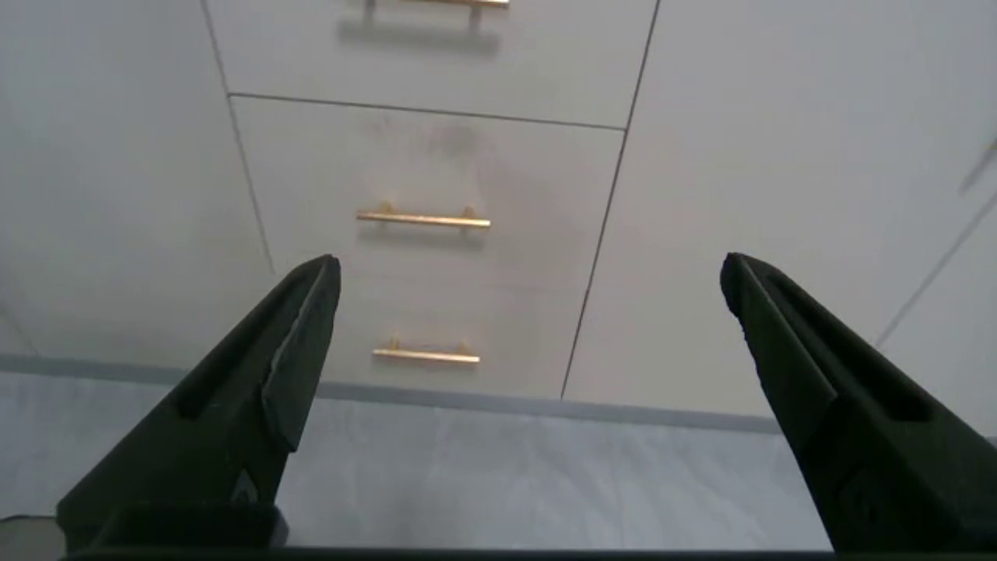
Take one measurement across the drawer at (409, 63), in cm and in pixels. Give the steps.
True size ≈ 40.5 cm
Endpoints: (223, 63), (641, 63)
Size in pixels = 641 - 223 = 418 px
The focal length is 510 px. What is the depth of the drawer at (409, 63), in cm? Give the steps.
Depth = focal length * true size / size in pixels = 510 * 40.5 / 418 = 49.4 cm
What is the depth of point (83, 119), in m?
0.528
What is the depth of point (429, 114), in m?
0.522
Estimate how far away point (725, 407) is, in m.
0.849
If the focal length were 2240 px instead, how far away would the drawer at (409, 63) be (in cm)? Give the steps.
Depth = focal length * true size / size in pixels = 2240 * 40.5 / 418 = 217.0 cm
